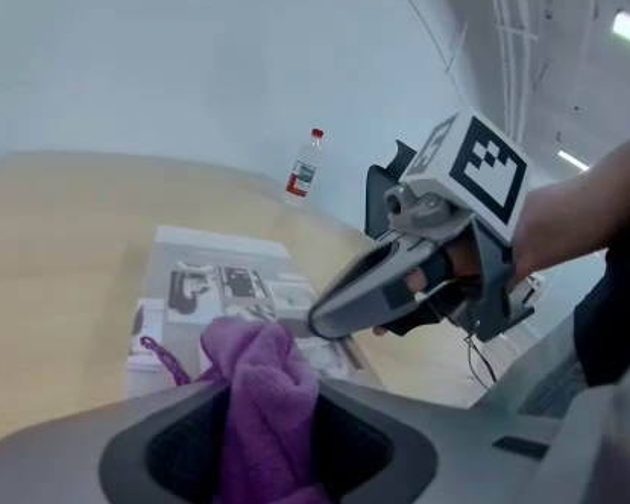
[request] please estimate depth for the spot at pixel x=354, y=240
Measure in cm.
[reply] I'd estimate 60.7 cm.
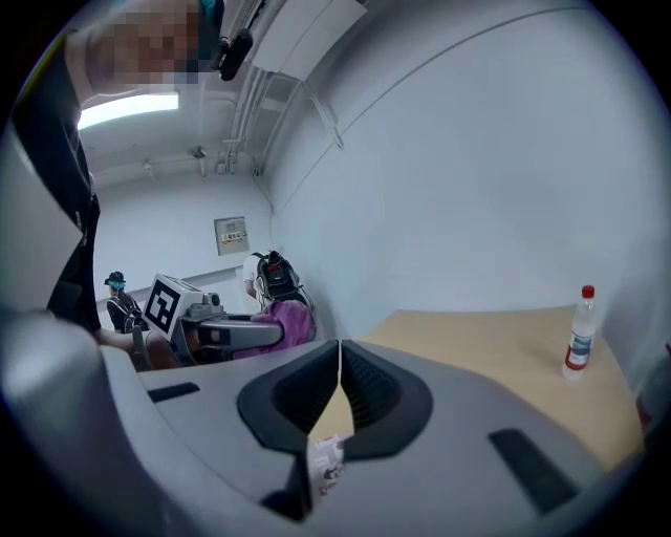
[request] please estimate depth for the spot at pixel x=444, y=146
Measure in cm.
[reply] I'd estimate 61.3 cm.
